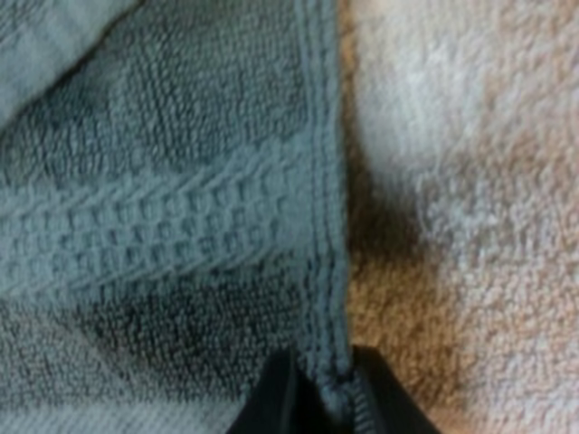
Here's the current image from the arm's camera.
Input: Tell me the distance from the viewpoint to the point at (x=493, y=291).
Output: It's 4.8 in away.
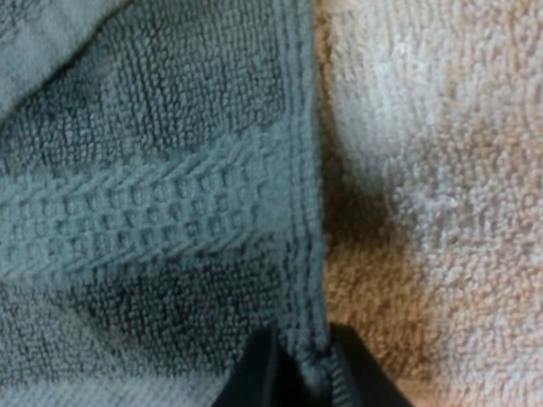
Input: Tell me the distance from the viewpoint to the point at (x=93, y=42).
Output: It's 5.0 in away.
